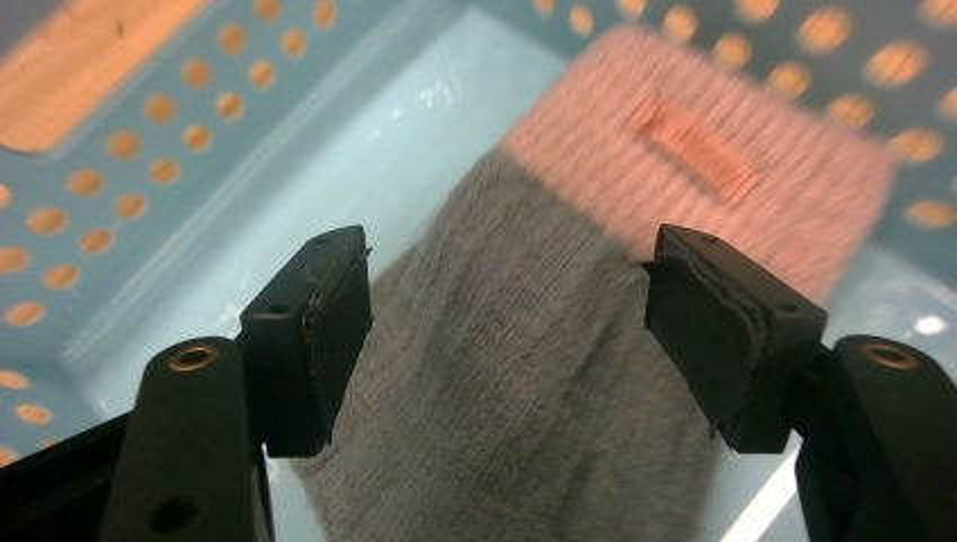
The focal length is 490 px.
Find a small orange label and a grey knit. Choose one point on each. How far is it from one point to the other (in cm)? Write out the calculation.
Small orange label: at (666, 123), depth ≈ 11.5 cm
Grey knit: at (522, 425), depth ≈ 11.4 cm
Difference across the image ≈ 7.9 cm
Depth difference = 11.5 − 11.4 = 0.1 cm
Total distance = √(difference across the image² + depth difference²) = √(7.9² + 0.1²) = 7.9 cm
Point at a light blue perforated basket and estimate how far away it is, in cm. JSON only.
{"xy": [332, 129], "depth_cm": 17.6}
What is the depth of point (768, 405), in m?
0.07
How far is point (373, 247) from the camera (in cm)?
16.2
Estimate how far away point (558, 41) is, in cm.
16.5
